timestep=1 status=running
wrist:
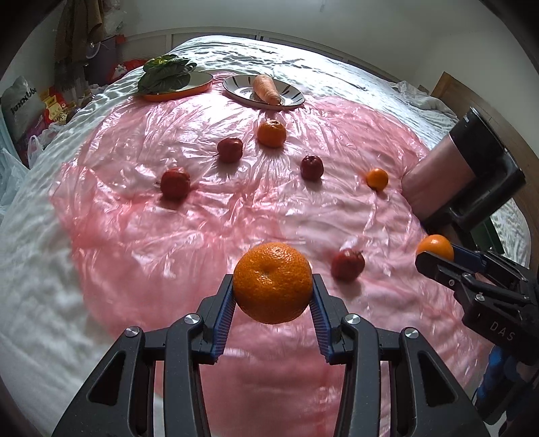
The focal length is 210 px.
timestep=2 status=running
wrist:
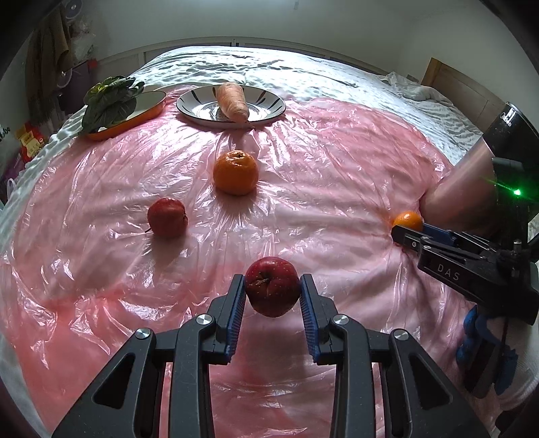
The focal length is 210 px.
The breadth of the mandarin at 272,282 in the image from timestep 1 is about 40 mm.
